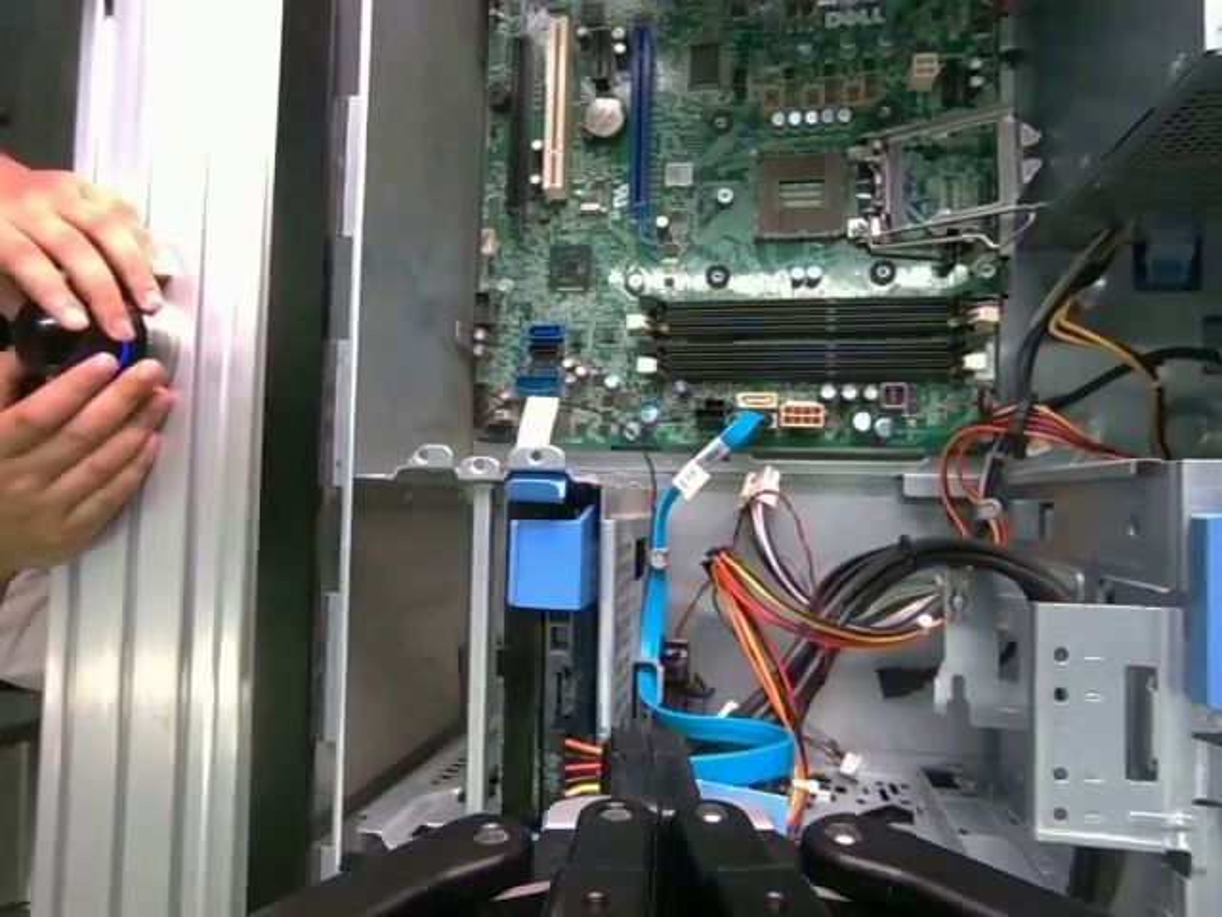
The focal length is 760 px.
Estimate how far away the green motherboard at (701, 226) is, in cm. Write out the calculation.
Actual size ≈ 24.0 cm
Opposite edges: (484, 226), (997, 226)
Size in pixels = 997 - 484 = 513 px
Distance = focal length · actual size / size in pixels = 760 · 24.0 / 513 = 35.6 cm
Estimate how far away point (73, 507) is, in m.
0.412
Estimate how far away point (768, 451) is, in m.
0.361
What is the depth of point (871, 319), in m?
0.340
